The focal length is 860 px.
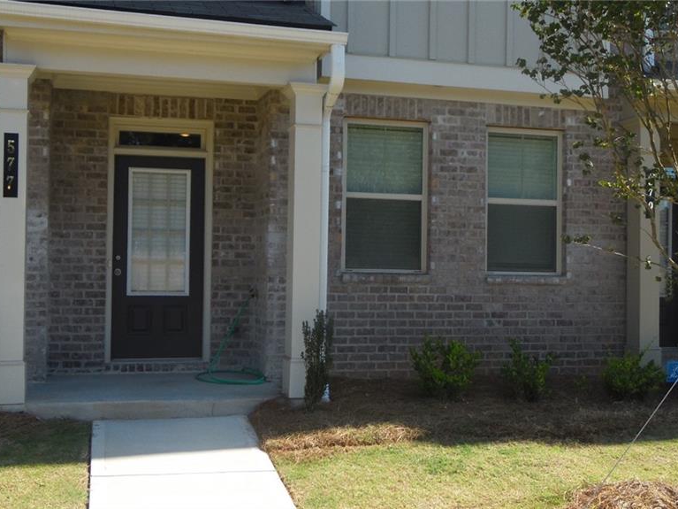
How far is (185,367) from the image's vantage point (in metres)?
8.97

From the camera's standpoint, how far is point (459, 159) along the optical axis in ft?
29.5

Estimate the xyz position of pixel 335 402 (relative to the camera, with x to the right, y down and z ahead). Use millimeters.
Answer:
(-32, 1328, 7727)

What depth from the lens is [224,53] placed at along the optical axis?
7458 mm

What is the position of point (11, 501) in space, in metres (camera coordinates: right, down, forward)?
(-1.97, 1.48, 5.15)

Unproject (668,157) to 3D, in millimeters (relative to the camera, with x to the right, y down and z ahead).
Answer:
(1956, -577, 5107)

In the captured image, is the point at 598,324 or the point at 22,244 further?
the point at 598,324

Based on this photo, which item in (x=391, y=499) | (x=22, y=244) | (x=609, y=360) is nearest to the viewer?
(x=391, y=499)

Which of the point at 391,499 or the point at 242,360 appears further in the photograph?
the point at 242,360

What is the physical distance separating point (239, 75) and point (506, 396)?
3.91 m

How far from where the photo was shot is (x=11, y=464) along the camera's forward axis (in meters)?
5.87

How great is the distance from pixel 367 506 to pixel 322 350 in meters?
2.37

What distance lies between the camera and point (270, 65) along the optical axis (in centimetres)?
767

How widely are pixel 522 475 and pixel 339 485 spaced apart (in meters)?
1.29

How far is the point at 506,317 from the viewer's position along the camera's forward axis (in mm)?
9090

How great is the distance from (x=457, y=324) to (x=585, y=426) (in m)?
2.10

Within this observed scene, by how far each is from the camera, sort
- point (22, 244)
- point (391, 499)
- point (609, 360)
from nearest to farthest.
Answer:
1. point (391, 499)
2. point (22, 244)
3. point (609, 360)

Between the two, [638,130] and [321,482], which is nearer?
[321,482]

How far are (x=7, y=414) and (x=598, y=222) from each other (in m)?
6.26

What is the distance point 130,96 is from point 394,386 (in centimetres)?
398

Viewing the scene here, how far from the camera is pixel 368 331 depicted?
873 centimetres

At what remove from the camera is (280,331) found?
331 inches

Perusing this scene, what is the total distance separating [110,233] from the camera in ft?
28.8
